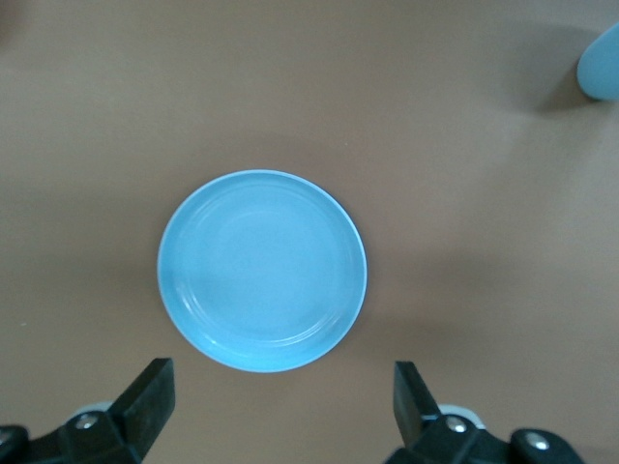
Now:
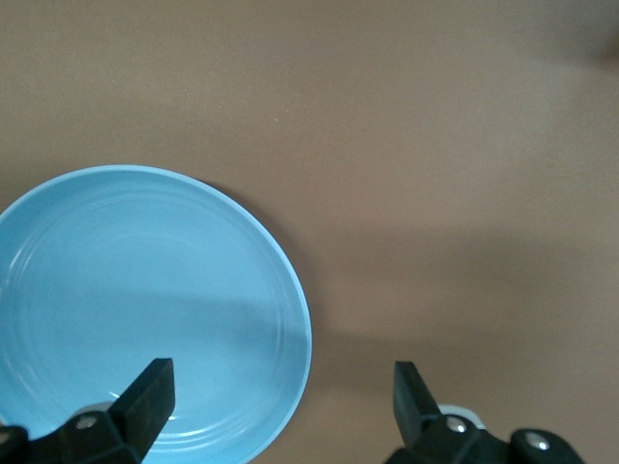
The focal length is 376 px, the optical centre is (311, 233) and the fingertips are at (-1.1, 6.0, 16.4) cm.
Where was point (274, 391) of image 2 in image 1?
[330, 324]
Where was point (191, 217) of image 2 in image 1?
[294, 202]
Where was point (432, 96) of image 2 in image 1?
[438, 133]
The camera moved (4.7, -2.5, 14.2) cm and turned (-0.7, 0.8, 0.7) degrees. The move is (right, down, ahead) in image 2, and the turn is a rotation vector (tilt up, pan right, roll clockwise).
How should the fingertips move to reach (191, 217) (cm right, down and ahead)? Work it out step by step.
Same point in image 1: (294, 202)
Lens distortion: small
Without the rotation = (294, 202) rotated by (0.7, -0.8, -0.7) degrees = (288, 198)
Disparity in x = 288 − 191 = 97 px
Pixels from centre = 288 − 311 = -23 px
Depth = (focal length × move right − pixels from centre × move ahead) ÷ disparity = (376 × 4.7 − (-23) × 14.2) ÷ 97 = (1767.2 − (-326.6)) ÷ 97 = 2093.8 ÷ 97 = 21.6 cm
Right of the camera = (x − centre x) × depth ÷ focal length = (191 − 311) × 21.6 ÷ 376 = -6.9 cm
Down from the camera = (y − centre y) × depth ÷ focal length = (217 − 233) × 21.6 ÷ 376 = -0.9 cm
Offset = (right, down, depth) − fingertips = (-6.9, -0.9, 21.6) − (-1.1, 6.0, 16.4) = (-5.8, -6.9, 5.2) cm
Would closing now pinch that exact spot? no
